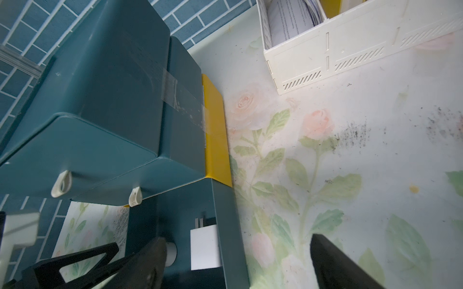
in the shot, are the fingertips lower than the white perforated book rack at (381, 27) Yes.
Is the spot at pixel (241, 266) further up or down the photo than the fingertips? Down.
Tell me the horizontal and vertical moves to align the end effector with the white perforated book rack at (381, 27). 19.0 centimeters right; 12.5 centimeters up.
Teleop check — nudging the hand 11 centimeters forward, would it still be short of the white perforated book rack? Yes.
